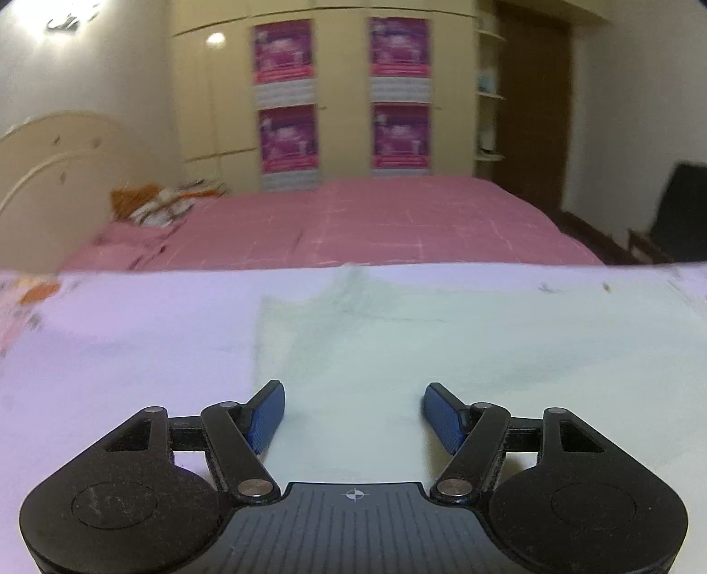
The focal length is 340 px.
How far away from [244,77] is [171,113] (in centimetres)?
53.6

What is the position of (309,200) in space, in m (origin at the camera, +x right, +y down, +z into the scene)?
(-0.209, -0.416, 1.601)

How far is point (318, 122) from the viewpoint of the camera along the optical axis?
2036mm

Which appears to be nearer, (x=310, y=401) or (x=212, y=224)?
(x=310, y=401)

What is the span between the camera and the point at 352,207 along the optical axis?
53.40 inches

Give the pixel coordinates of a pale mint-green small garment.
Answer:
[446, 339]

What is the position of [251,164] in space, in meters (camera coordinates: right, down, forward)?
(-0.688, -0.833, 2.137)

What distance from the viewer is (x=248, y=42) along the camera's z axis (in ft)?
5.590

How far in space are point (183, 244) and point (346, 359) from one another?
125.2 centimetres

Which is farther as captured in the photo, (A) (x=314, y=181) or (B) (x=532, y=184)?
(B) (x=532, y=184)

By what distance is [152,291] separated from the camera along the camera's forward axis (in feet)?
0.984

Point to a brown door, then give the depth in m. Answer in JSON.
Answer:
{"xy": [533, 107], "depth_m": 2.315}

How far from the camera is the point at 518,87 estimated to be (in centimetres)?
222.7

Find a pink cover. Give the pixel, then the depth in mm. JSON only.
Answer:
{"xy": [378, 221], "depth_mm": 1209}

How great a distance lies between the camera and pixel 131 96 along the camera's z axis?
4.359 feet

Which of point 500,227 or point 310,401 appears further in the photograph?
point 500,227

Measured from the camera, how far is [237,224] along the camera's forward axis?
4.578 ft

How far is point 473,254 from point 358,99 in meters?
1.548

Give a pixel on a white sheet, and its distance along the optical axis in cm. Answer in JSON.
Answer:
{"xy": [119, 353], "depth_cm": 22.4}

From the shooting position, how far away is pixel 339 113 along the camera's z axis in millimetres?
2019

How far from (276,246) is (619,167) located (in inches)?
103.27
